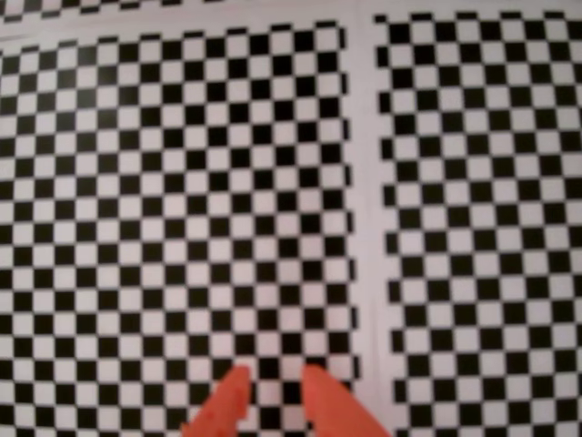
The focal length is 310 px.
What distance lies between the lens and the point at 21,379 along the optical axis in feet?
0.306

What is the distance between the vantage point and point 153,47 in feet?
0.312

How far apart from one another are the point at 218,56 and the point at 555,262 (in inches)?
4.53

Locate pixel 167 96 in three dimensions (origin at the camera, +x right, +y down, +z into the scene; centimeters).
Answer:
(-3.6, -3.8, 9.5)

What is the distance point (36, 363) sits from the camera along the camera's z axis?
0.093 metres

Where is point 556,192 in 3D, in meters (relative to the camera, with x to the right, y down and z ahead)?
(0.078, -0.009, 0.091)

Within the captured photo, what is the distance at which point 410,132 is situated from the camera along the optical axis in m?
0.093

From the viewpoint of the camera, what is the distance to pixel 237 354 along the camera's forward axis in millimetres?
92

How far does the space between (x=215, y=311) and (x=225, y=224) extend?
0.026 metres

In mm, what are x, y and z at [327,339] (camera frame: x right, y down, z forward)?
(11, 34, 92)

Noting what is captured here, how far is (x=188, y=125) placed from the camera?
9.4 centimetres

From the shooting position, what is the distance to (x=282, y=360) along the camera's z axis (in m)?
0.092

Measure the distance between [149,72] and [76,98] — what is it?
24 mm

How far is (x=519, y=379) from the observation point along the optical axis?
89mm

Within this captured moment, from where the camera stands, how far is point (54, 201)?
3.72 inches

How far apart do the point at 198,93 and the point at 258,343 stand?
76 mm

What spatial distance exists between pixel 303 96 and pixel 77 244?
0.080 metres

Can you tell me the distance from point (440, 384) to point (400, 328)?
1.9 cm
